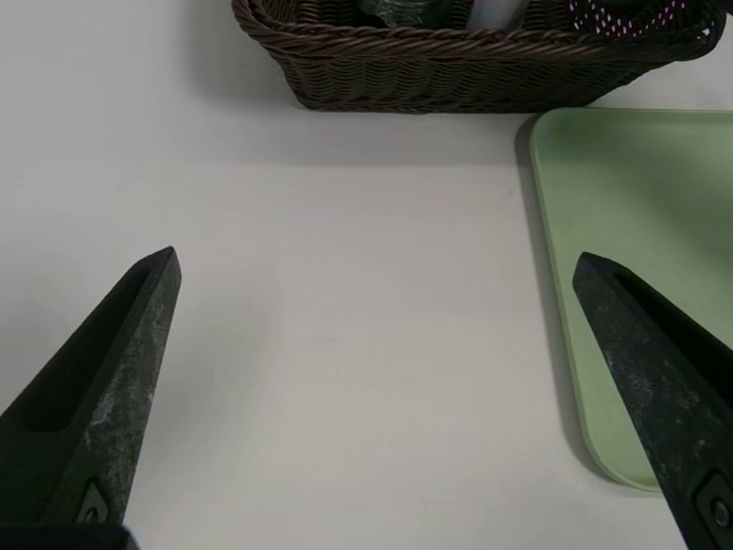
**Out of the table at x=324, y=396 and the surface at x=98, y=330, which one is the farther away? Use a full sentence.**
Depth comparison of the table at x=324, y=396 and the surface at x=98, y=330: the farther is the table at x=324, y=396.

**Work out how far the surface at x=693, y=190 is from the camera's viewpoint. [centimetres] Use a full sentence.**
From the viewpoint of this photo, the surface at x=693, y=190 is 39.7 centimetres away.

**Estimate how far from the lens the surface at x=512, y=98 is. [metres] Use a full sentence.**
From the lens, the surface at x=512, y=98 is about 0.393 metres away.

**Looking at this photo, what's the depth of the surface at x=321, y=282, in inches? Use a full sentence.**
The z-distance from the camera to the surface at x=321, y=282 is 13.5 inches.

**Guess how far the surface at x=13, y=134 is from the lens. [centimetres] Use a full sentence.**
From the lens, the surface at x=13, y=134 is about 36.9 centimetres away.

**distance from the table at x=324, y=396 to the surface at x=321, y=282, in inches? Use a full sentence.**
A straight line from the table at x=324, y=396 to the surface at x=321, y=282 would be 2.9 inches long.

